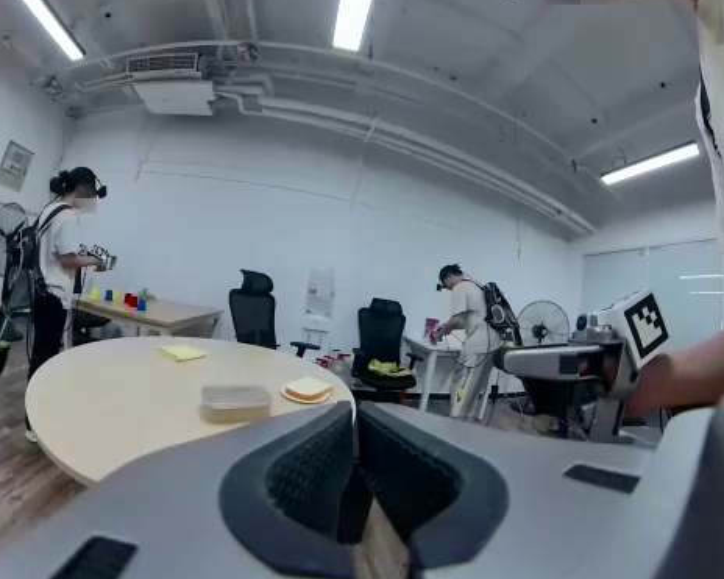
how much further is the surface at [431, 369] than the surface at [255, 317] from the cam About 47 centimetres
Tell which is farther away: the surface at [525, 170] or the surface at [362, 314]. The surface at [525, 170]
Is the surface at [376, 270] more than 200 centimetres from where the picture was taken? Yes
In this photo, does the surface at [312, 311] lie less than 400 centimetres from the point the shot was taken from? Yes
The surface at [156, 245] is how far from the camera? About 201 centimetres
